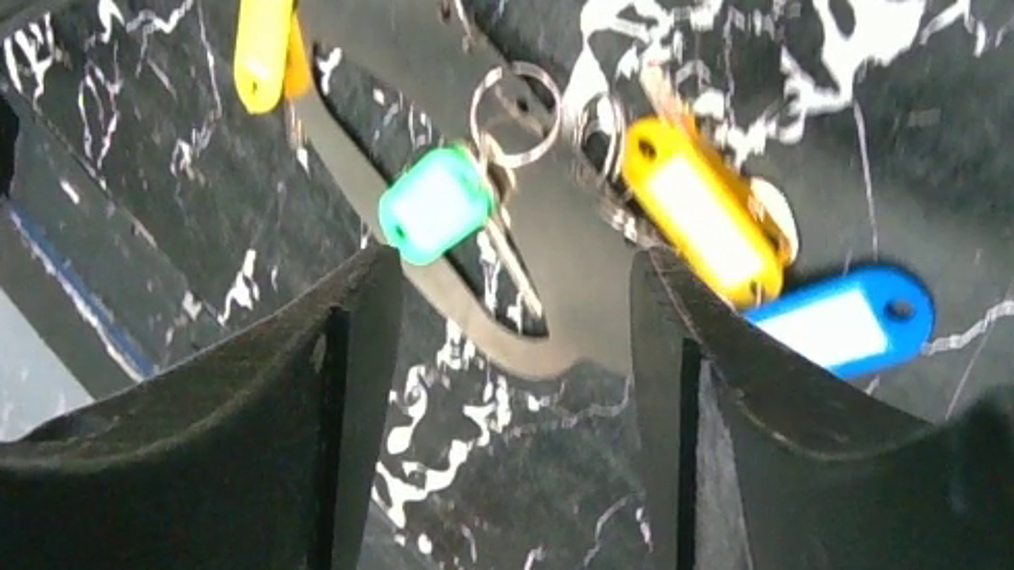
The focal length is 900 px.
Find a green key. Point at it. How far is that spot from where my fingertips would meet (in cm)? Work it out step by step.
Where the fingertips would meet: at (509, 265), depth ≈ 14.9 cm
Green key: at (436, 206), depth ≈ 23.8 cm
Ahead = object depth - fingertip depth = 23.8 - 14.9 = 8.9 cm
Right of the fingertips ≈ -2.4 cm
Down from the fingertips ≈ -0.5 cm
Distance = √(ahead² + right² + down²) = √(8.9² + (-2.4)² + (-0.5)²) = 9.2 cm
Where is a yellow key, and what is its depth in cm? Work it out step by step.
Position in the image: (693, 195)
Edge pixels: (634, 125), (777, 294)
Span in the image = √((777 - 634)² + (294 - 125)²) = 221 px
Physical span ≈ 4.9 cm
Depth = focal length · physical span / span in the image = 900 · 4.9 / 221 = 20.0 cm
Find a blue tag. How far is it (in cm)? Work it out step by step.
Position in the image: (857, 320)
Edge pixels: (829, 280), (863, 374)
Span in the image = √((863 - 829)² + (374 - 280)²) = 100 px
Physical span ≈ 2.2 cm
Depth = focal length · physical span / span in the image = 900 · 2.2 / 100 = 19.8 cm
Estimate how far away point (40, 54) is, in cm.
34.5
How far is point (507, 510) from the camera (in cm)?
28.1
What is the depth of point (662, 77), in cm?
20.1
